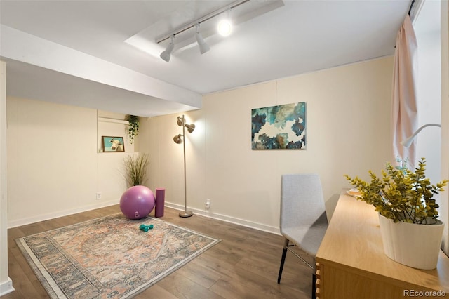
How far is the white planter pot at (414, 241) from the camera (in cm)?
72.2
